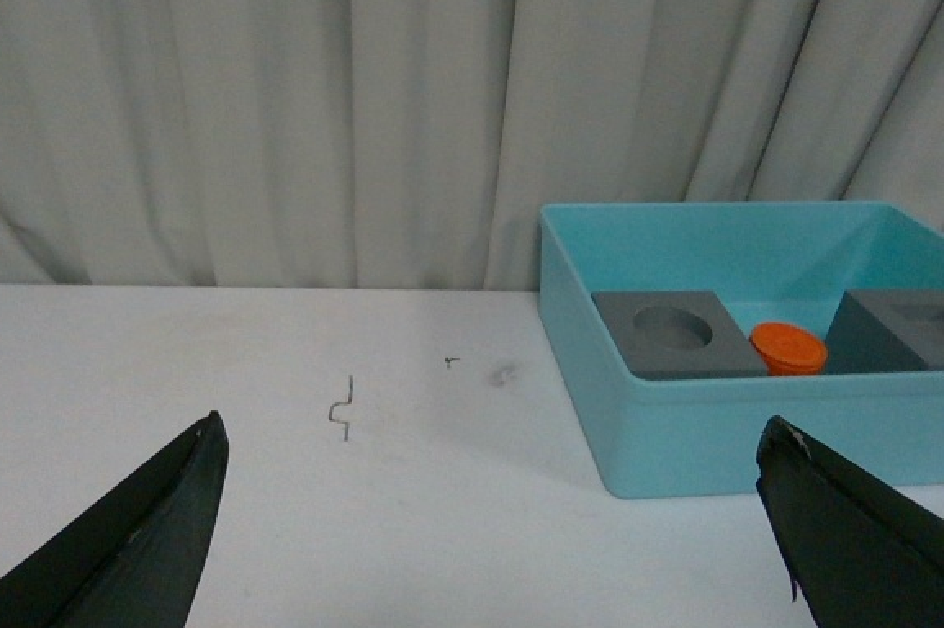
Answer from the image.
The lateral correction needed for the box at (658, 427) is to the right.
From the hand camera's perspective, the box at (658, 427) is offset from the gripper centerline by 0.187 m down.
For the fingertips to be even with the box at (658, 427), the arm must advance 0.204 m.
